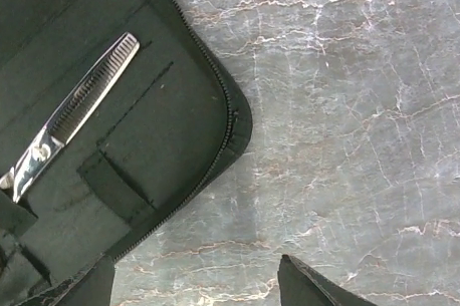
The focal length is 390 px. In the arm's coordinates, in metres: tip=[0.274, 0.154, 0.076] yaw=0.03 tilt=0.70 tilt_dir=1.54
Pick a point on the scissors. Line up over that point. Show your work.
Scissors: at (94, 85)
Spot straight below the gripper: (190, 230)
Error right in the image ≈ -0.048 m
Error up in the image ≈ 0.075 m
Image right, in the arm's axes = (cos(yaw), sin(yaw)) = (cos(0.03), sin(0.03)) = (1.000, 0.030)
Image up, in the arm's axes = (-sin(yaw), cos(yaw)) = (-0.030, 1.000)
Move = error right × image right + error up × image up = -0.048 × (1.000, 0.030) + 0.075 × (-0.030, 1.000) = (-0.050, 0.074) m
New position = tip + move = (0.274, 0.154) + (-0.050, 0.074) = (0.224, 0.228) m
Length of the move = √((-0.050)² + 0.074²) = 0.089 m
Lined up before moving (within 0.02 m)? 0.089 ≥ 0.02, so no
